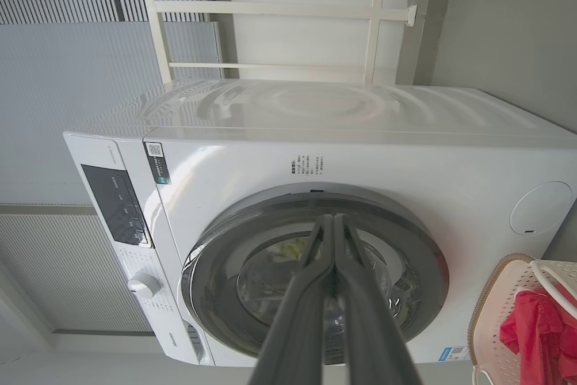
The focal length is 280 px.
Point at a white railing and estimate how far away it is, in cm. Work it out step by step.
Position in the image: (373, 12)
Edge pixels: (151, 27), (378, 27)
Size in the image = 378 - 151 = 227 px
True size ≈ 75.7 cm
Distance = focal length · true size / size in the image = 280 · 75.7 / 227 = 93.4 cm
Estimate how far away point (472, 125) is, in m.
0.448
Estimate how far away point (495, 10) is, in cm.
65.9
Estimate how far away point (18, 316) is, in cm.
146.2
